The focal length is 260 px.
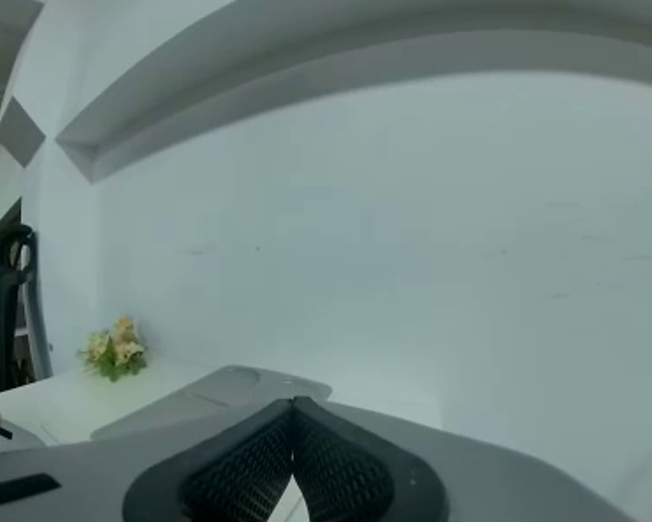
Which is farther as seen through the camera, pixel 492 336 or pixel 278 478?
pixel 492 336

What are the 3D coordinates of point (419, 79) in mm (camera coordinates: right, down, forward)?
(167, -312, 407)

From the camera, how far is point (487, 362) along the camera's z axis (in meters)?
0.389

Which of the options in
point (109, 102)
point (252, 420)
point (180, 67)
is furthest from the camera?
point (109, 102)

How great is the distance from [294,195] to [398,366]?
14.04 inches

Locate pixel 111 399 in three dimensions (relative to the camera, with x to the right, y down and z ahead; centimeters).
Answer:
(-41.7, 27.7, 38.7)

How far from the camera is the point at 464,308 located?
40.1 cm

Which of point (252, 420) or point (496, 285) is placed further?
point (496, 285)

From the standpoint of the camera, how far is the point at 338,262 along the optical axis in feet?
1.523

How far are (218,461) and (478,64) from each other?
582 millimetres

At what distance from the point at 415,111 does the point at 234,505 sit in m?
0.513

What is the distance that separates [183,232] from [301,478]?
617 mm

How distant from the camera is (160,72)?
1.558 feet

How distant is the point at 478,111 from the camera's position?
0.381 m

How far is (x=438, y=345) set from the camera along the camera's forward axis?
1.361 feet

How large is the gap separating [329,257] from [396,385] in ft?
0.837

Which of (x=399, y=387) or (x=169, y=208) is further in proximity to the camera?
(x=169, y=208)

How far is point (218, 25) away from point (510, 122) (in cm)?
54.2

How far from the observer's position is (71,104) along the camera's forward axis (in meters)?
0.533

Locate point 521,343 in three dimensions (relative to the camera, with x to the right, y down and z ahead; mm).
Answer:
(314, 128, 372)

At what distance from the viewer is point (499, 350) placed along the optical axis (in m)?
0.383

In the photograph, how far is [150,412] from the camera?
0.842 feet

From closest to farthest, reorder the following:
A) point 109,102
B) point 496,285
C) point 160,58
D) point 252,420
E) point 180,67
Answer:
point 252,420
point 496,285
point 160,58
point 180,67
point 109,102
